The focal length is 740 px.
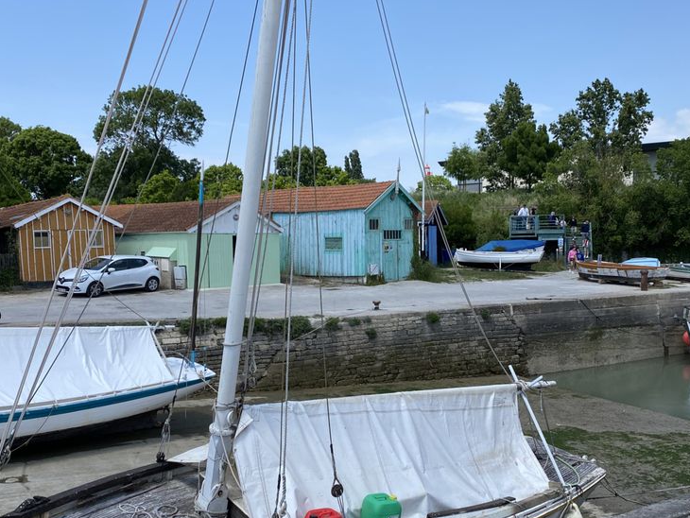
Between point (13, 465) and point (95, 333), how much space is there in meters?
2.93

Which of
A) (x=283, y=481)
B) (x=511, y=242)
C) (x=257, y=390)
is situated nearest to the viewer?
(x=283, y=481)

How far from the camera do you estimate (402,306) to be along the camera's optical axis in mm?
24075

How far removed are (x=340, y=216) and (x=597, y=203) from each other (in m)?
19.6

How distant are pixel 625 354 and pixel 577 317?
2881mm

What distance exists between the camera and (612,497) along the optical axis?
1153cm

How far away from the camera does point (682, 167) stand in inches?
1739

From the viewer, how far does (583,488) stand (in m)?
8.87

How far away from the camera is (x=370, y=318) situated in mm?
21646

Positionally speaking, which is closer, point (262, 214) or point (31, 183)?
point (262, 214)

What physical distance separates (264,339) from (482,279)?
58.8 ft

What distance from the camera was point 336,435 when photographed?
7.74 m

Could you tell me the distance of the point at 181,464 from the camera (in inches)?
339

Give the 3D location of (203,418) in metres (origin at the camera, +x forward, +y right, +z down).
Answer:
(16.49, -3.16, 3.57)

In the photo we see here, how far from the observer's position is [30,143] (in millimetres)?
49869

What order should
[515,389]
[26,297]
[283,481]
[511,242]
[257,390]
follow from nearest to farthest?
[283,481] → [515,389] → [257,390] → [26,297] → [511,242]

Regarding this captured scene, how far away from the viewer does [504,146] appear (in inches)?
2368

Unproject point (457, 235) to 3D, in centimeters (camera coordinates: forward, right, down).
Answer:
(4436, 672, -137)

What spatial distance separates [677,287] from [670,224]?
12.8 metres

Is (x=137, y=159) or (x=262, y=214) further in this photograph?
(x=137, y=159)

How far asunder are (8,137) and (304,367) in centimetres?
4120

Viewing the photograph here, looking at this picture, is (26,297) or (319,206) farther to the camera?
(319,206)

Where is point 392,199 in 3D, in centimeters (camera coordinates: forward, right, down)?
(3316, 214, -262)
